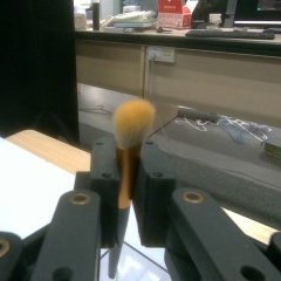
distance from camera to the point at (x=0, y=53)? Give it in feet. A rough figure will do. Reply in plain English.

Its depth is about 3 ft.

I'm trying to figure out if the point at (x=256, y=130) or the makeup brush located at (x=129, y=152) is closer to the camera. Which? Reply in plain English.

The makeup brush located at (x=129, y=152) is closer.

Tell me how far into the scene the point at (x=116, y=73) sits, measured from the camera. Give it in feet. A rough figure will do. Reply in plain English.

It's about 6 ft away.

whether the point at (x=158, y=241) is farther from the viewer than the point at (x=21, y=84)
Return a boolean.

False

Is the point at (x=205, y=59) more than 7.6 ft from where the picture was taken? Return a boolean.

False

What is the depth value of the point at (x=100, y=129)? Give it in feet. A rough figure will do. Reply in plain English.

7 ft.

Estimate how far the point at (x=21, y=84) lies from the makeup brush located at (x=129, y=152) in the physical scene. Give it in feet. A rough figure will do. Reply in plain English.

Best guess: 4 ft.

